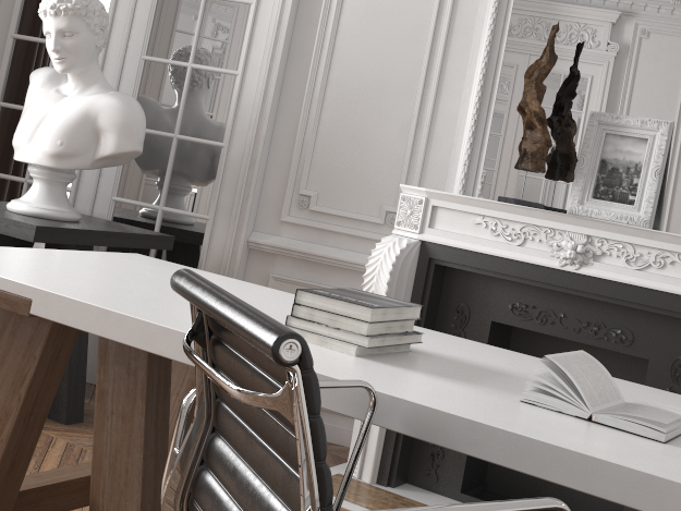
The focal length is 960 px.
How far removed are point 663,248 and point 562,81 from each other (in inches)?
36.5

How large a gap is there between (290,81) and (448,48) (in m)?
0.74

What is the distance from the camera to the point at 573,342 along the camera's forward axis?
150 inches

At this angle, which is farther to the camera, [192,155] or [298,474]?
[192,155]

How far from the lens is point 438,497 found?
3773 millimetres

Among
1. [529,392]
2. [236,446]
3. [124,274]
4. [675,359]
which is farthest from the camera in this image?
[675,359]

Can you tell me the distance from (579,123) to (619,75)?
250 mm

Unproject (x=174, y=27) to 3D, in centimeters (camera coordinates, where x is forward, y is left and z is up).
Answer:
(442, 77, 105)

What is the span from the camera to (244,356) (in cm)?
135

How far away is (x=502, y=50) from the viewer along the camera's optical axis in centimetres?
399

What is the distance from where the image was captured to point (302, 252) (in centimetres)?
428

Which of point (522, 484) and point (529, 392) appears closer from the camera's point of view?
point (529, 392)

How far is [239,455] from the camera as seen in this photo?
1.42 meters

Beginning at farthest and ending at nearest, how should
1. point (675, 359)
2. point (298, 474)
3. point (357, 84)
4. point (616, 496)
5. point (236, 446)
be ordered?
point (357, 84), point (675, 359), point (616, 496), point (236, 446), point (298, 474)

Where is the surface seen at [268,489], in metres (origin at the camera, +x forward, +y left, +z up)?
(1.30, 0.09, -0.30)

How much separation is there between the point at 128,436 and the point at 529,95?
2022 millimetres

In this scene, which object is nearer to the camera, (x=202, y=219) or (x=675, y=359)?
(x=675, y=359)

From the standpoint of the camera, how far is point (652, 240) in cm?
329

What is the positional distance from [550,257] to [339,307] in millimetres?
1605

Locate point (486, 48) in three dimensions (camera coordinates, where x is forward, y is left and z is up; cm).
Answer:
(399, -62, 87)

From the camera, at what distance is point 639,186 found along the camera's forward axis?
12.0 ft

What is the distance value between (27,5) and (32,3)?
0.02 meters

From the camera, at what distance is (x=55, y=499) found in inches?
102
